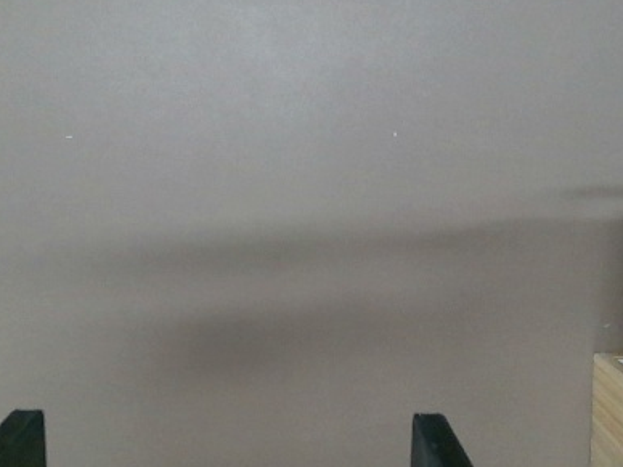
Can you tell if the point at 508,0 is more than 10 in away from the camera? yes
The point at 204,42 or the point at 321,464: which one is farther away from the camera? point at 321,464
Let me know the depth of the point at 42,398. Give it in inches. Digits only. 22
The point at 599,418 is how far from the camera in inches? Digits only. 23
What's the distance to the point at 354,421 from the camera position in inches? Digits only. 23
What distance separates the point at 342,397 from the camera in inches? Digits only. 22
